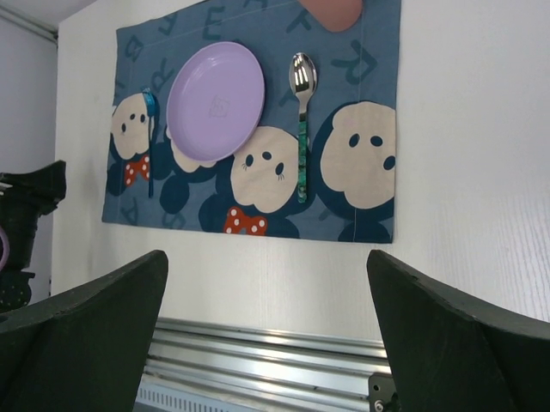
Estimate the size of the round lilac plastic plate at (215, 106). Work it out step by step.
Real size ≈ 20.0 cm
Edges: (215, 43), (215, 160)
Size in the image = 160 − 43 = 117 px
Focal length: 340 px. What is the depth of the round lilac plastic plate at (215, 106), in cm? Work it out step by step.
Distance = focal length × real size / size in the image = 340 × 20.0 / 117 = 58.1 cm
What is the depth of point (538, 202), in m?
0.350
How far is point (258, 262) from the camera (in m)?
0.513
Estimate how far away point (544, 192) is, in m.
0.349
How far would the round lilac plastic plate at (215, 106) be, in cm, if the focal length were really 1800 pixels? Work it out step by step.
Distance = focal length × real size / size in the image = 1800 × 20.0 / 117 = 307.7 cm
